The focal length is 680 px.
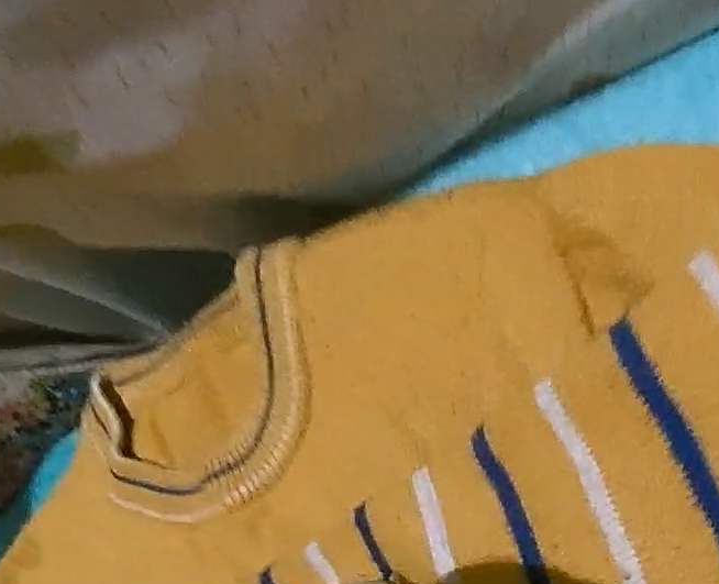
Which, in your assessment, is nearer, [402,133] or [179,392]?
[402,133]

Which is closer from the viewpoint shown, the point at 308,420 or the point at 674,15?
the point at 674,15

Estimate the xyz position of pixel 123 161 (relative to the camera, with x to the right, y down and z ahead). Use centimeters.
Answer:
(-5.6, -3.4, 15.8)

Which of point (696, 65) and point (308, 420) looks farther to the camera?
point (308, 420)

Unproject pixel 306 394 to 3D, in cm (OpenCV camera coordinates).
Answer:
(-1.6, 3.0, 19.6)

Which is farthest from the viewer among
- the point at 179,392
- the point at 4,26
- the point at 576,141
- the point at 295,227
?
the point at 179,392

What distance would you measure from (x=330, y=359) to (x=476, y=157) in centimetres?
7.0

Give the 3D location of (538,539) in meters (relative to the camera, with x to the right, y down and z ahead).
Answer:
(0.036, 0.046, 0.123)

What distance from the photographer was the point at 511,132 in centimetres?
17.4

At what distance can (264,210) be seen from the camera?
204 mm

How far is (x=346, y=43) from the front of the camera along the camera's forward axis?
0.435 feet

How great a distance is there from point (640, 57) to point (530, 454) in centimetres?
9.7

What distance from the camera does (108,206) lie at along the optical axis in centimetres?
18.3

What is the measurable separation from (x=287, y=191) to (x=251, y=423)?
0.08m

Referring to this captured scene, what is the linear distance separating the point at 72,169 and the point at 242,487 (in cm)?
11.4

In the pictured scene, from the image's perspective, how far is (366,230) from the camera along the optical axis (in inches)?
7.24

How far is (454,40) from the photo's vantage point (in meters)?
0.14

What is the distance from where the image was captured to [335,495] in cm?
17.6

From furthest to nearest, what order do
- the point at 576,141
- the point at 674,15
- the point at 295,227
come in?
1. the point at 295,227
2. the point at 576,141
3. the point at 674,15

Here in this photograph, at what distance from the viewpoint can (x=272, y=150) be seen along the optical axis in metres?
0.17

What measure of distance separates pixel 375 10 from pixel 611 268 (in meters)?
0.07

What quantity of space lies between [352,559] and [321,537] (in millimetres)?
16

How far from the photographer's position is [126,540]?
0.25m
